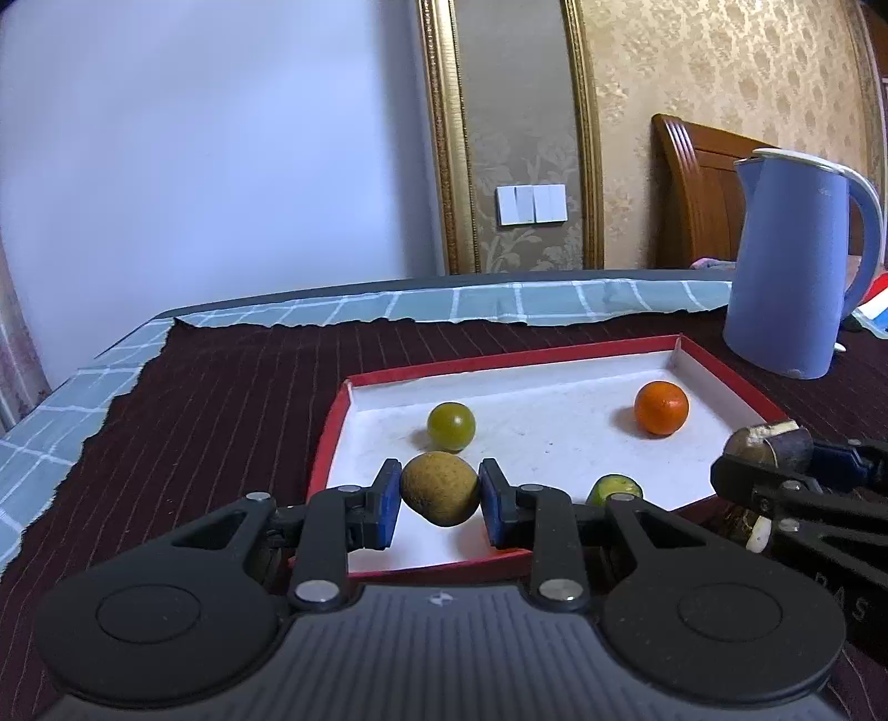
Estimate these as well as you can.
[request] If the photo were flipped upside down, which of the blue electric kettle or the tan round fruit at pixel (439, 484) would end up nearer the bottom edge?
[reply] the blue electric kettle
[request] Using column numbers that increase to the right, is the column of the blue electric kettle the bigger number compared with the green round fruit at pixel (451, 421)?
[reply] yes
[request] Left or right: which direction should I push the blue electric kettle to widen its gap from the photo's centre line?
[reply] right
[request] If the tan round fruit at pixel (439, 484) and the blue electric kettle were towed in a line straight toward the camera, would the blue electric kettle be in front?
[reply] no
